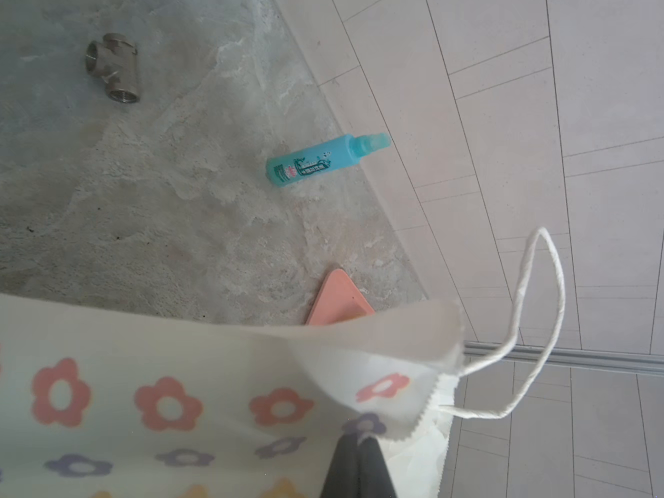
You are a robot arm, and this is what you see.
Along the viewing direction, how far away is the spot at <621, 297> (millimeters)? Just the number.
672
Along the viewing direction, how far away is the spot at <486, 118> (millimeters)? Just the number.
550
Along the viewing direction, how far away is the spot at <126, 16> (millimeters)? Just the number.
334
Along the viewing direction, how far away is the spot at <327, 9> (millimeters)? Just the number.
537
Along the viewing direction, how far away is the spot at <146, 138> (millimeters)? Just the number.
337
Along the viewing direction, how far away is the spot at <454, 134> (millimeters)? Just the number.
590
